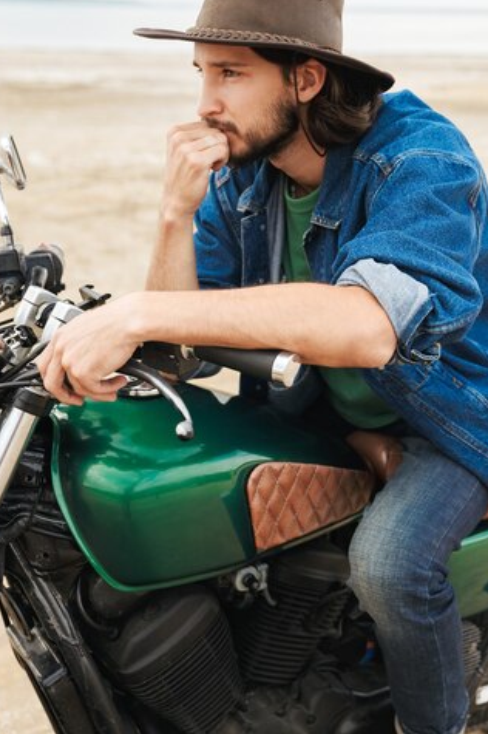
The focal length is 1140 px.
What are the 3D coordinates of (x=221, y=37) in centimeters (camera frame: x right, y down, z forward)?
(-5, -71, 245)

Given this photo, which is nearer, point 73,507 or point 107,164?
point 73,507

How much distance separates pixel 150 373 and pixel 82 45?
27320 millimetres

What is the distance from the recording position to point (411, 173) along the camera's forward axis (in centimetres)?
237

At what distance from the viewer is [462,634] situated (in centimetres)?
280

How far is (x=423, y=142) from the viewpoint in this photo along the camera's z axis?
243 centimetres

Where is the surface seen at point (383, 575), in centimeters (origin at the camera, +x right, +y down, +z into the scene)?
(29, 44, 240)

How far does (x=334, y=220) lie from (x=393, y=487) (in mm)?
614

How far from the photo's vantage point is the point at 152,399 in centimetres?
243

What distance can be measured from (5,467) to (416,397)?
91 cm

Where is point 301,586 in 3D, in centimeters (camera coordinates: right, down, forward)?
(13, 49, 256)

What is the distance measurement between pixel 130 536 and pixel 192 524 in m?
0.13

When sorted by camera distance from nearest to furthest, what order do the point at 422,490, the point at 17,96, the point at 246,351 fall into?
the point at 246,351 → the point at 422,490 → the point at 17,96

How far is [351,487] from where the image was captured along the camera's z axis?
2.51 metres

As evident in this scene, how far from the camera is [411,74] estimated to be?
75.3ft

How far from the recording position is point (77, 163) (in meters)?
11.6

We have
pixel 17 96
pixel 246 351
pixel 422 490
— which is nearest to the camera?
pixel 246 351

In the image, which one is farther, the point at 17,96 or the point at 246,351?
the point at 17,96

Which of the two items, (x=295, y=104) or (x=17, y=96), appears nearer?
(x=295, y=104)

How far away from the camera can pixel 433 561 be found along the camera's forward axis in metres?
2.46

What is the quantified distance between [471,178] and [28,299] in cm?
95

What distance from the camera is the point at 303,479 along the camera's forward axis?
2.39 m

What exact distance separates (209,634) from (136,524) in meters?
0.39
